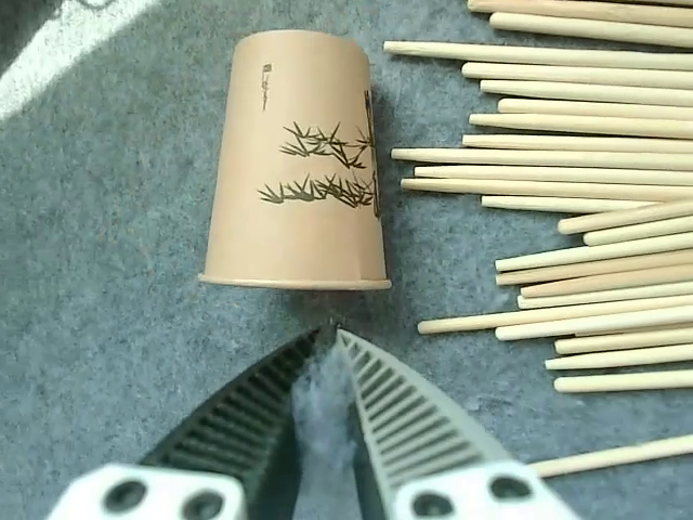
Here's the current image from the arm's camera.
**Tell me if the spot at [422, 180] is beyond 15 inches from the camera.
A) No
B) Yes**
A

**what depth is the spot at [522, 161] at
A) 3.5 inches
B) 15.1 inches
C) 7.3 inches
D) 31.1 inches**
C

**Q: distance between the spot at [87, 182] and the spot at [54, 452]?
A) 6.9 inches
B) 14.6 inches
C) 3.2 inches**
A

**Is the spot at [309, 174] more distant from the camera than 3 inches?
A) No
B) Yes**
B

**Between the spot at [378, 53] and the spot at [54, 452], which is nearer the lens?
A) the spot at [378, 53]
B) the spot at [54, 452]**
A

